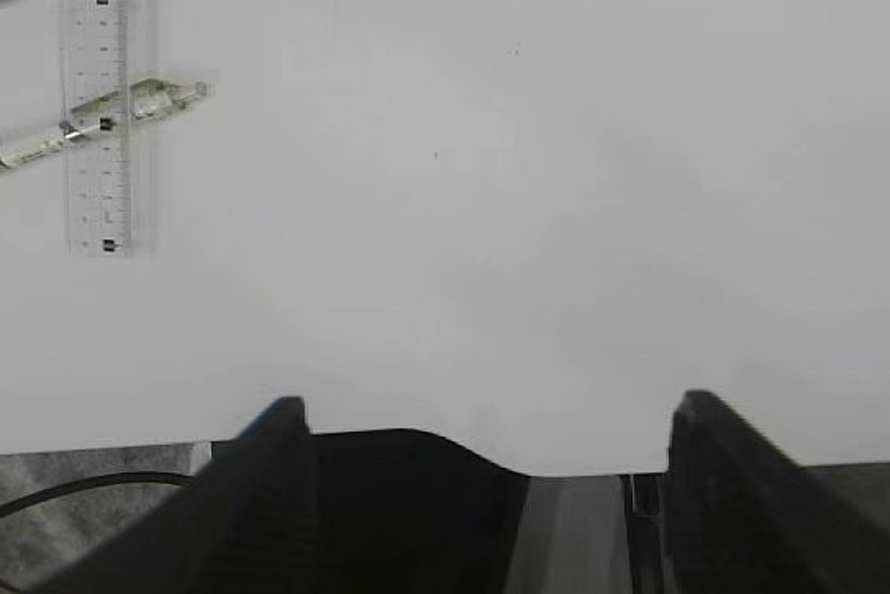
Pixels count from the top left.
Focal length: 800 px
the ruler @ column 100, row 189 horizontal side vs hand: Left.
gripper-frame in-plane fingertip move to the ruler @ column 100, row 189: 15.6 centimetres left, 4.4 centimetres down.
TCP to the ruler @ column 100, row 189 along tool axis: 22.1 centimetres.
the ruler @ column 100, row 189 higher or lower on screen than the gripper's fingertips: Higher.
